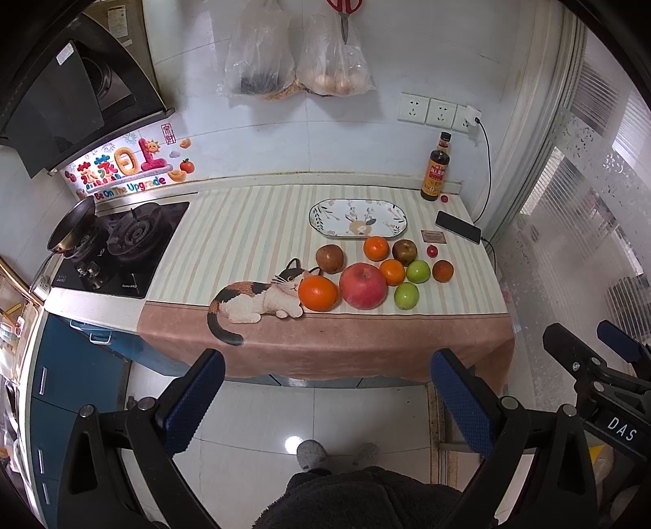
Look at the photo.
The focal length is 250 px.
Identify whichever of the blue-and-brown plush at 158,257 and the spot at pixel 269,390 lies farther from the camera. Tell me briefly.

I can't spot any blue-and-brown plush.

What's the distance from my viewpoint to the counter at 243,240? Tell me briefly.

Somewhere near 65.6 centimetres.

